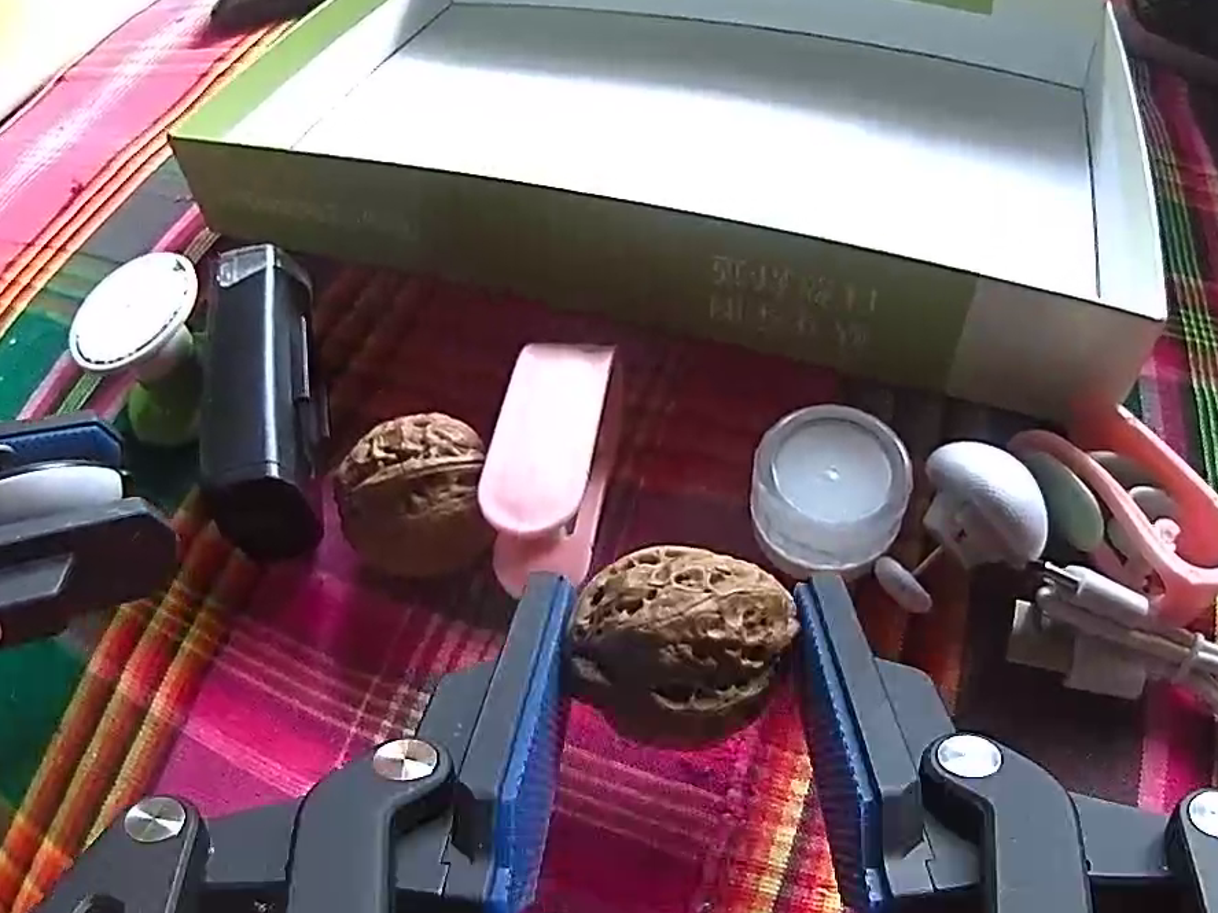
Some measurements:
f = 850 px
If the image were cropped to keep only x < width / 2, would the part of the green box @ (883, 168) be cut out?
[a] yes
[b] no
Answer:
a
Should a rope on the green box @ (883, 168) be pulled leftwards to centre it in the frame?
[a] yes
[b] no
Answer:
a
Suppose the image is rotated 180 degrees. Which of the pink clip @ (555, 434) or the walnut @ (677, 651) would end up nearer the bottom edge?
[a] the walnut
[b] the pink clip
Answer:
b
